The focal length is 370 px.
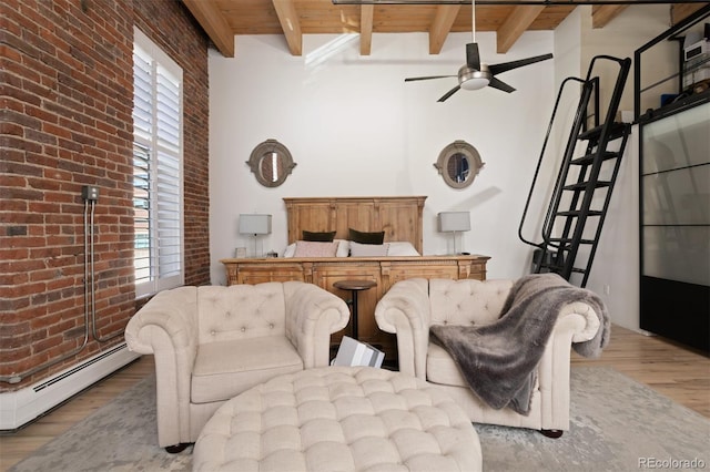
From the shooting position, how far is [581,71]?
16.2 ft

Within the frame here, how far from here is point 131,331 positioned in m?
1.91

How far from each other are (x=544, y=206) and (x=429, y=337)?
3.99m

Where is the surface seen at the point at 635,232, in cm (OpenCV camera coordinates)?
(318, -4, 423)

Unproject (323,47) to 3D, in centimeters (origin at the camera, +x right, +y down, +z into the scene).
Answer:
(-47, -281, 552)

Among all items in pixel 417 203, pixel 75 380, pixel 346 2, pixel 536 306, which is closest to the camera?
pixel 536 306

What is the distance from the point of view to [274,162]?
5527 mm

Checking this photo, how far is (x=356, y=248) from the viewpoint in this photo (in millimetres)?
4598

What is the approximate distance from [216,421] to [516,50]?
6.18 metres

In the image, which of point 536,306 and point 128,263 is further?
point 128,263

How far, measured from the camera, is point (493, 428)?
2201 millimetres

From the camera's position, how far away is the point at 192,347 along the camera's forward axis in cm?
214

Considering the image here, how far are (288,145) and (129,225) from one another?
2683 millimetres

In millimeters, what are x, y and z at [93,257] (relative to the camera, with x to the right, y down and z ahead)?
(-2058, 170, 2930)

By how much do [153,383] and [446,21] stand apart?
5.09 meters

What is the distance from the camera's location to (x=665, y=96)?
462 cm

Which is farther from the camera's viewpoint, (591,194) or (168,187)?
(168,187)

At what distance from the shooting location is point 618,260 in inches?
175

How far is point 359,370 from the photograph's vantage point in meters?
1.90

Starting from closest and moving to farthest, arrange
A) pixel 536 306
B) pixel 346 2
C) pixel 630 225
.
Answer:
pixel 536 306
pixel 346 2
pixel 630 225

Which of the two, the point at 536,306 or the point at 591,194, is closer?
the point at 536,306

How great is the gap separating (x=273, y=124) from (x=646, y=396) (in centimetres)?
520

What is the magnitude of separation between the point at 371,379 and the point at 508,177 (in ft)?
15.2
